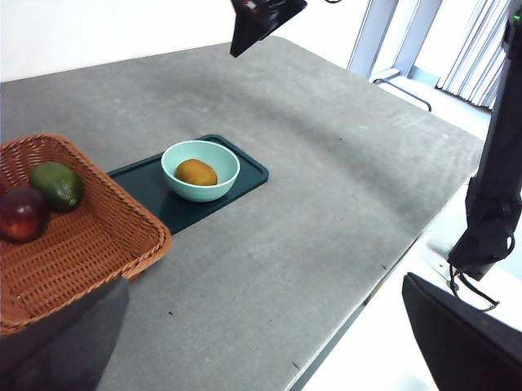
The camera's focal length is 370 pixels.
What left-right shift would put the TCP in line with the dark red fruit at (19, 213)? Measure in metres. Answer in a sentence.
The TCP must translate sideways to align with the dark red fruit at (19, 213), by 0.290 metres left.
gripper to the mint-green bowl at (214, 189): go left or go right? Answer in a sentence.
The lateral correction needed for the mint-green bowl at (214, 189) is to the left.
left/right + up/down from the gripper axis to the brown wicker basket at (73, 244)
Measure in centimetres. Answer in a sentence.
The in-plane displacement from the gripper axis to the brown wicker basket at (73, 244) amounts to 24.9 centimetres left and 15.5 centimetres down.
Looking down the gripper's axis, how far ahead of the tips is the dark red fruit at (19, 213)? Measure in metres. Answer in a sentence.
Projected onto the approach axis, the distance from the fingertips to the dark red fruit at (19, 213) comes to 0.295 metres.
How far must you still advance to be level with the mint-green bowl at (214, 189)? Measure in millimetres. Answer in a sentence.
To be level with the mint-green bowl at (214, 189), the gripper must still advance 422 millimetres.
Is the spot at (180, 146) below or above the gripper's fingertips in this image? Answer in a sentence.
The spot at (180, 146) appears above the gripper's fingertips in the image.
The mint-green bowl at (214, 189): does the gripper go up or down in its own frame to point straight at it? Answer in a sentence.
In gripper coordinates, the vertical direction toward the mint-green bowl at (214, 189) is down.
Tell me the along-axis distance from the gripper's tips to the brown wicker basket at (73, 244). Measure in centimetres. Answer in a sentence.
Counting only the direction the gripper points, the brown wicker basket at (73, 244) is ahead of the jaw tips by 32.0 centimetres.
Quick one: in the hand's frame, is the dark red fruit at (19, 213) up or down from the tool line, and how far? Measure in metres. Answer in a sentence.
The up/down offset of the dark red fruit at (19, 213) from the tool axis, in the tool frame, is 0.101 metres down.
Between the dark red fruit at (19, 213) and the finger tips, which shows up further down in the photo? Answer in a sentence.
In the photo, the finger tips appear further down.
